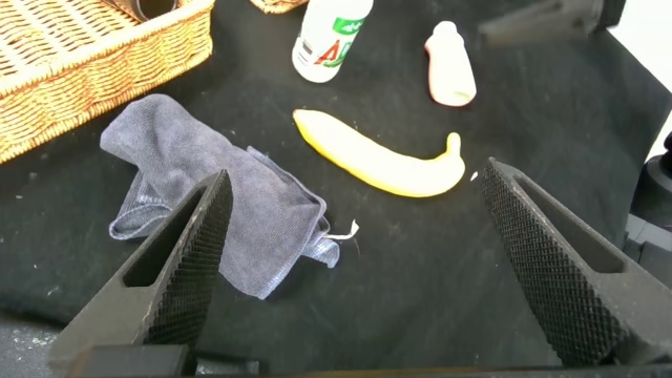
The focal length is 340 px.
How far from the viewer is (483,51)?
46.8 cm

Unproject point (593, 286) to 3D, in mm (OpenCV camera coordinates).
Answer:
(56, 21, 72)

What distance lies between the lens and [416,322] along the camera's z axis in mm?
291

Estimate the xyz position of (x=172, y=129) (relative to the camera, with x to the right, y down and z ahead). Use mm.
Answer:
(-116, -43, 251)

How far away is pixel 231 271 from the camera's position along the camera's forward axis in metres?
0.235

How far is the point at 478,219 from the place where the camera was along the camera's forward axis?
356 mm

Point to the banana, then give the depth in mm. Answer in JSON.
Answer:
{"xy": [379, 163], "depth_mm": 309}

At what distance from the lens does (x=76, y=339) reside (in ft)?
0.208

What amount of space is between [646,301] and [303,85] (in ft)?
1.083

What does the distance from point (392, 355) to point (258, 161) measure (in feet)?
0.623

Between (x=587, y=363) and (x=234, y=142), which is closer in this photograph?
(x=587, y=363)

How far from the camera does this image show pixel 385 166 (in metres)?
0.310

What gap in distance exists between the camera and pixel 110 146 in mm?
236

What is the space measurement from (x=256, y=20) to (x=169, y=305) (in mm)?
360

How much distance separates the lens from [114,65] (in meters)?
0.247

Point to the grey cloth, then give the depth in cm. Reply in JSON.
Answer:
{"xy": [258, 221], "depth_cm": 23.5}

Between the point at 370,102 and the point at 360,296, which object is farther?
the point at 370,102

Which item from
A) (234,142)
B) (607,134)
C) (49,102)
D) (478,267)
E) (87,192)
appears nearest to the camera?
(49,102)

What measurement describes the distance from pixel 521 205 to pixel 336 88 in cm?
30.0
